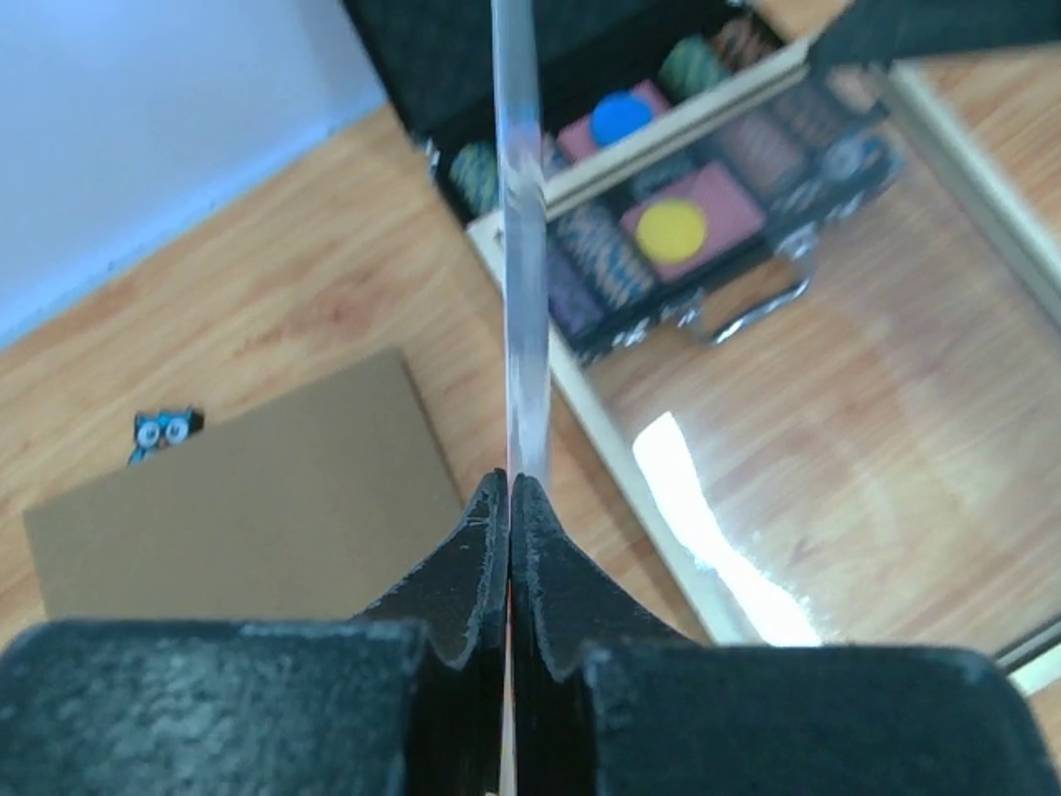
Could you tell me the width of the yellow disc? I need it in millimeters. 51 millimeters
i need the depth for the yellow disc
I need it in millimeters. 529 millimeters
